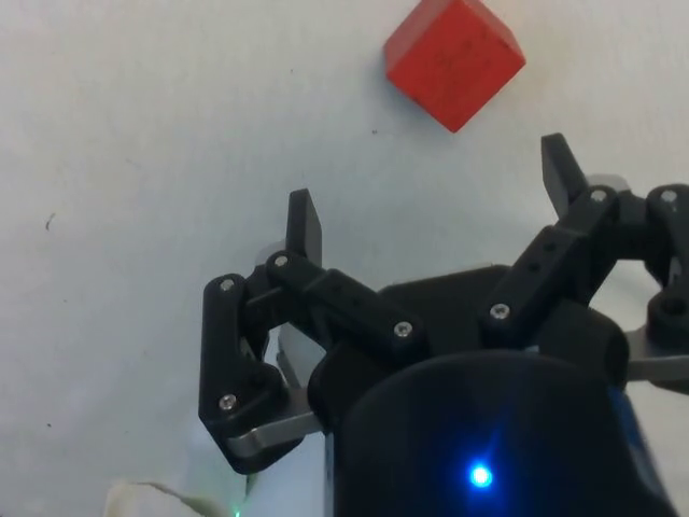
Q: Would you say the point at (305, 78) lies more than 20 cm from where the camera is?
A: Yes.
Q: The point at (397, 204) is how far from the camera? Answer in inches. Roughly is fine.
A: 17 in.
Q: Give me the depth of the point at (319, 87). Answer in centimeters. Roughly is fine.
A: 38 cm.
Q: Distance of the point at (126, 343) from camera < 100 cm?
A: Yes.
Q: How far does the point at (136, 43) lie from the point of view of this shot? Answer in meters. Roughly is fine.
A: 0.37 m.
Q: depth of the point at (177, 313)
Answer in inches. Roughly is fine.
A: 19 in.
